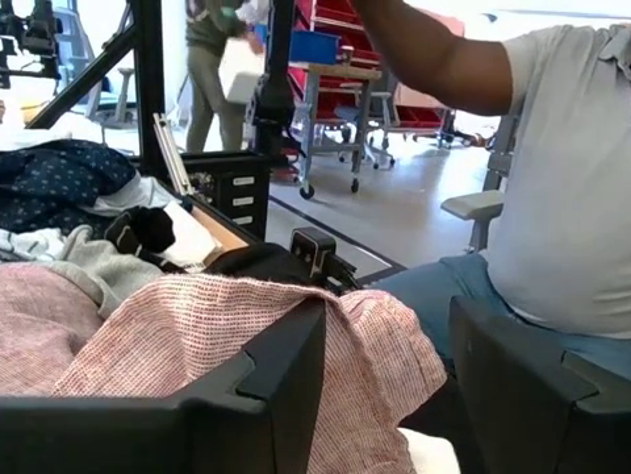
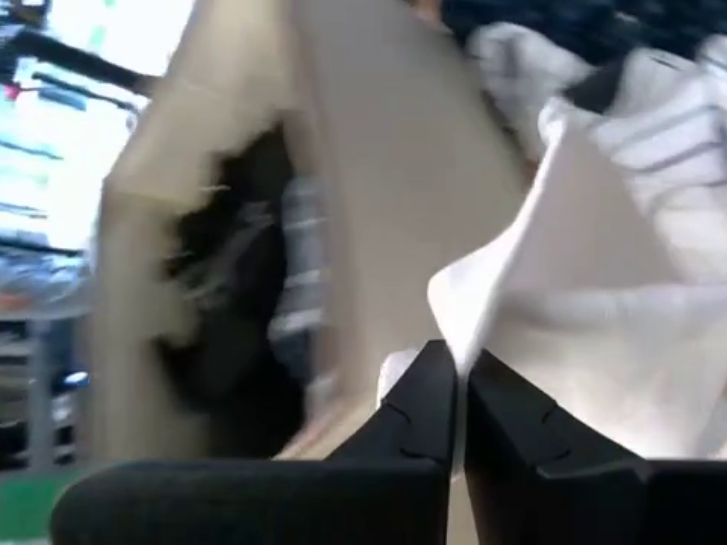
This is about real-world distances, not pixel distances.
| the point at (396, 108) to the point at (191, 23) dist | 16.7 cm |
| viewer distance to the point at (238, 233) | 33.3 cm |
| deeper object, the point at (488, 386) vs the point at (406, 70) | The point at (406, 70) |
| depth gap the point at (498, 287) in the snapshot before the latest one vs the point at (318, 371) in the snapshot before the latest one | 54.5 cm |
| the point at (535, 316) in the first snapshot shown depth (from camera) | 59.6 cm |
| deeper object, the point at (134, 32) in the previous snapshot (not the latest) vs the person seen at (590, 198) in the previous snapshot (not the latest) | The point at (134, 32) in the previous snapshot (not the latest) |
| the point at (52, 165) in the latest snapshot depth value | 339.5 cm |
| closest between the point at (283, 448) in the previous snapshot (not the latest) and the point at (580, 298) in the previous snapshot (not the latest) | The point at (283, 448) in the previous snapshot (not the latest) |
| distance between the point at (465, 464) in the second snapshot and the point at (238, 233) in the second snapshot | 27.2 cm |
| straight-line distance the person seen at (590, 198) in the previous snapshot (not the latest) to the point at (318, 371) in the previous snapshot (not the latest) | 54.2 cm |
